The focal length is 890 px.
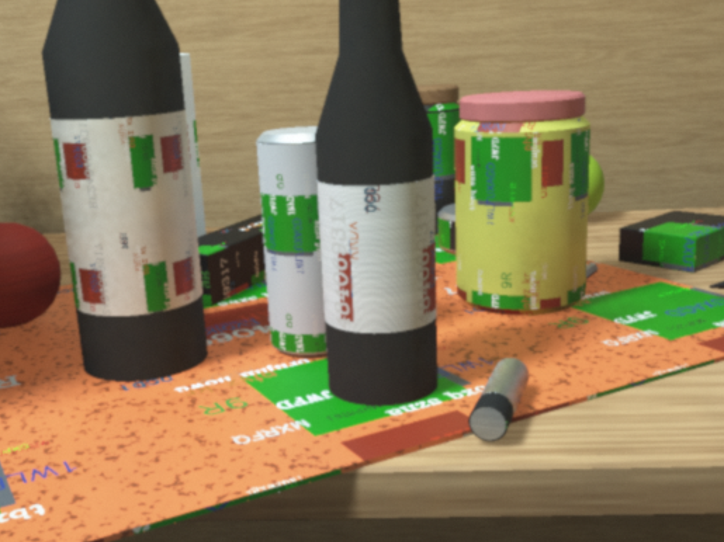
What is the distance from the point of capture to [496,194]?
577mm

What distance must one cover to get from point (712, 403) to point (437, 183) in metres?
0.42

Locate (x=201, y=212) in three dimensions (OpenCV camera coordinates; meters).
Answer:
(-0.130, -0.047, 0.714)

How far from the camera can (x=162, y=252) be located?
49.5cm

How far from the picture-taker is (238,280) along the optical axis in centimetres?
67.8

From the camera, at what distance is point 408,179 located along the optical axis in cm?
43.3

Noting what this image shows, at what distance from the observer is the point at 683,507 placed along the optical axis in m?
0.40

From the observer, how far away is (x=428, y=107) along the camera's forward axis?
0.82m

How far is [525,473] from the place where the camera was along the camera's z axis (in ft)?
1.30

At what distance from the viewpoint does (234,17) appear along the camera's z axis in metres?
1.03

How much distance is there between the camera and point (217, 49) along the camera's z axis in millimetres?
1036

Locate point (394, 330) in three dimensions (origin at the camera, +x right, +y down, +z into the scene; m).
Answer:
(0.016, 0.030, 0.449)

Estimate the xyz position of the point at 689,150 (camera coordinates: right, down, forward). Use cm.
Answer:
(38.2, -14.0, 105.6)
